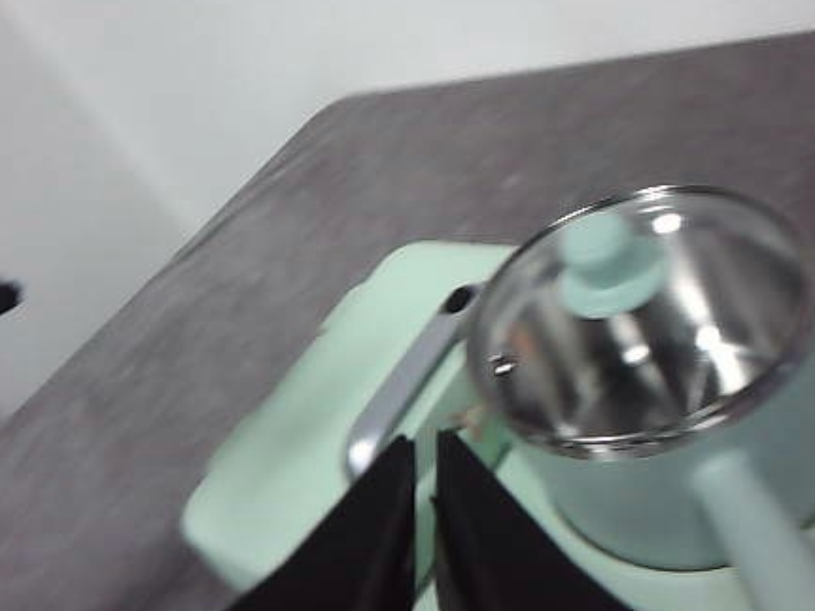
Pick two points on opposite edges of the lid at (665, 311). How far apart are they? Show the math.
Real span ≈ 15.2 cm
Endpoints: (478, 391), (812, 249)
Span in pixels = √((812 - 478)² + (391 - 249)²) = 363 px
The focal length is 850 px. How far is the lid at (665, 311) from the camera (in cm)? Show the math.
Distance = focal length × real span / span in pixels = 850 × 15.2 / 363 = 35.6 cm
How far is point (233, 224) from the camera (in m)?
1.001
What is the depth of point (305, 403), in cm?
52.4
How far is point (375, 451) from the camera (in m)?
0.419
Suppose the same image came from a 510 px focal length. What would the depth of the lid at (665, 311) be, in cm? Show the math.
Distance = focal length × real span / span in pixels = 510 × 15.2 / 363 = 21.4 cm
